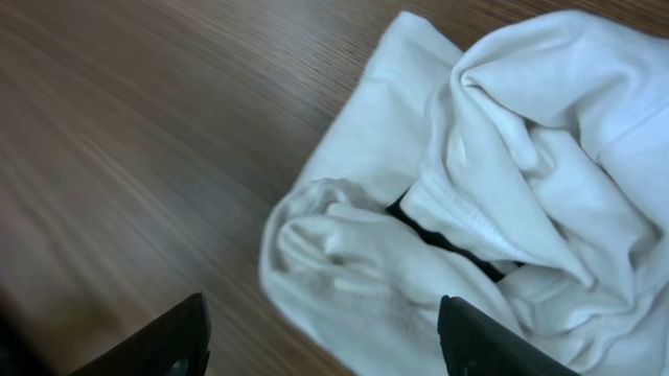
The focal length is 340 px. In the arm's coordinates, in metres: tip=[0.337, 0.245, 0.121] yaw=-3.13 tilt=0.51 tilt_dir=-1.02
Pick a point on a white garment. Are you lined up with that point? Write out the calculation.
White garment: at (514, 128)
Where the gripper would land: (374, 257)
Error right in the picture ≈ 0.064 m
Error up in the picture ≈ 0.061 m
Picture right, in the arm's axes = (cos(yaw), sin(yaw)) = (cos(-3.13), sin(-3.13)) = (-1.000, -0.012)
Picture up, in the arm's axes = (-sin(yaw), cos(yaw)) = (0.012, -1.000)
Move = error right * picture right + error up * picture up = 0.064 * (-1.000, -0.012) + 0.061 * (0.012, -1.000) = (-0.063, -0.062) m
New position = tip + move = (0.337, 0.245) + (-0.063, -0.062) = (0.274, 0.183) m
Distance to move = sqrt((-0.063)^2 + (-0.062)^2) = 0.088 m
Lined up (within 0.02 m)? 0.088 >= 0.02, so no
